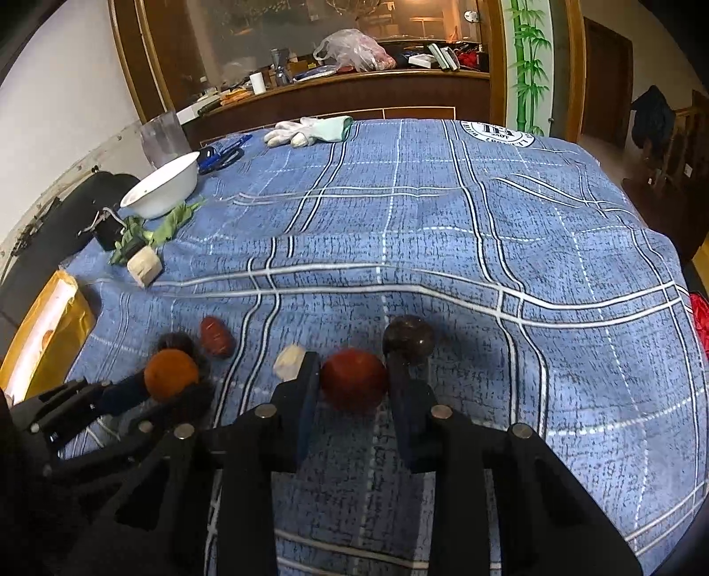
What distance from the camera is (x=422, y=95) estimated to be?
22.80 inches

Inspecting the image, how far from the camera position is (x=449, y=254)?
175 millimetres

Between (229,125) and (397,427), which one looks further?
(229,125)

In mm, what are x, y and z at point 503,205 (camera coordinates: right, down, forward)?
(131, -75, 202)

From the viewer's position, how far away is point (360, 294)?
0.504 ft

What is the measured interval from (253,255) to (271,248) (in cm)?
1.6

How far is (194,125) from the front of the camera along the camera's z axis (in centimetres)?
76.9

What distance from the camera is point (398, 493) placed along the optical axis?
92mm

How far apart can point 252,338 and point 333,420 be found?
7.2 cm

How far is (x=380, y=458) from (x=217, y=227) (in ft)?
0.826

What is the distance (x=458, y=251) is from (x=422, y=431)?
13.6cm

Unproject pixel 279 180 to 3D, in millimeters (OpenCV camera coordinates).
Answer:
(-88, -139, 310)

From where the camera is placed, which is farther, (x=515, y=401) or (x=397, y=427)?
(x=515, y=401)

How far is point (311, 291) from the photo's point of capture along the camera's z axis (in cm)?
16.7

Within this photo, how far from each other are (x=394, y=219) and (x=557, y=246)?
13.4cm

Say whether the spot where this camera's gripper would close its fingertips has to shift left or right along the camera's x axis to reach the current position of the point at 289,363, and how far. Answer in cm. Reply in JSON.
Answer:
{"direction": "left", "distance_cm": 3.1}

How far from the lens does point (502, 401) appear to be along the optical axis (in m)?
0.108

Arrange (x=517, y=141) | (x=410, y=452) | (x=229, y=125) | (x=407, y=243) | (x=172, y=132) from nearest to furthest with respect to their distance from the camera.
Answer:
(x=410, y=452), (x=407, y=243), (x=517, y=141), (x=172, y=132), (x=229, y=125)

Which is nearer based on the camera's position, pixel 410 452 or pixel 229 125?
pixel 410 452

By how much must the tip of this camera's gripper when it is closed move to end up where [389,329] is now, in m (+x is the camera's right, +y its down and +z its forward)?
(0.017, -0.019, 0.001)

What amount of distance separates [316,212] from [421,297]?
0.149m

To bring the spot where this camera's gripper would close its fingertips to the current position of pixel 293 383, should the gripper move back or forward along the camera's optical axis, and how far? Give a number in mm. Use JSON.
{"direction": "back", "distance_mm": 36}

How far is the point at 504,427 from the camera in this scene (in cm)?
10.0

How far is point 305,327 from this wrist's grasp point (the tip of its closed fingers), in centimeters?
4.4

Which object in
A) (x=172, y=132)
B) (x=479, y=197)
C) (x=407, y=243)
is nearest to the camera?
(x=407, y=243)

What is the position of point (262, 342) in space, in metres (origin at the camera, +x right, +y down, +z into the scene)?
(-0.053, 0.030, 0.157)

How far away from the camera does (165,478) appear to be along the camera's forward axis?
47 millimetres
